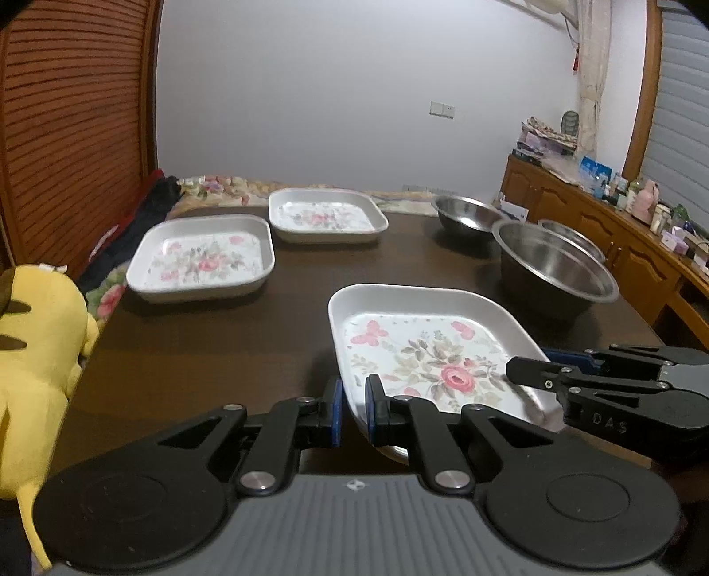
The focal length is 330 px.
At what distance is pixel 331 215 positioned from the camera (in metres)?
0.449

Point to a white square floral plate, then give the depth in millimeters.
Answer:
(425,354), 200 millimeters

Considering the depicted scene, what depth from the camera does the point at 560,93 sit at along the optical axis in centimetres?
173.7

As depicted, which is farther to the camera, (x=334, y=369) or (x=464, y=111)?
(x=464, y=111)

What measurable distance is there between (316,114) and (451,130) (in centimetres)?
90.3

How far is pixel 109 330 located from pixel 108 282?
1.643 ft

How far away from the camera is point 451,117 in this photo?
6.146 ft

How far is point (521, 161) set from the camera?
6.336ft

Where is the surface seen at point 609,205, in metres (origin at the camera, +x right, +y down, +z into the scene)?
(1.356, -0.545, 1.332)

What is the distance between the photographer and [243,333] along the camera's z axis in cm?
25.0

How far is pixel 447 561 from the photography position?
1.53 inches

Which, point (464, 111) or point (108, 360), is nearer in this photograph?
point (108, 360)

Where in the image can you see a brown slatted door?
[66,132]

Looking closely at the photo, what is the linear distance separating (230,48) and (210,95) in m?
0.329

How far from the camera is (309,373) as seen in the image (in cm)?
22.8

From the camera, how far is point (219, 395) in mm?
199

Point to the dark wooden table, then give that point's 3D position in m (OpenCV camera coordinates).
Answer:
(212, 349), at (-0.110, 0.033, 0.231)

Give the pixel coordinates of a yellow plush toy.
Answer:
[35,346]

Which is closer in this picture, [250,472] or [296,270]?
[250,472]

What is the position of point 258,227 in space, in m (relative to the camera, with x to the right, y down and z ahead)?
(-0.117, -0.093, 0.366)

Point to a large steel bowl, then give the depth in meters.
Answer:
(553, 265), 0.389 meters

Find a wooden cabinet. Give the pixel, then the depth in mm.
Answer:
(621, 239), 1171 mm

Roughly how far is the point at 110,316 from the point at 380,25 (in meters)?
2.136
